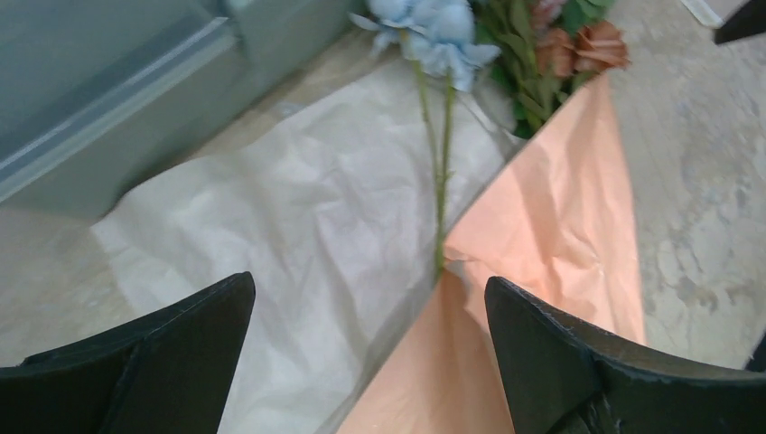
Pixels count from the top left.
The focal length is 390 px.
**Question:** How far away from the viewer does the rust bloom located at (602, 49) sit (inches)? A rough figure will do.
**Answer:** The depth is 12 inches.

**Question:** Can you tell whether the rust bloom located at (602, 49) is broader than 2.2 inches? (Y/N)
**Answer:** N.

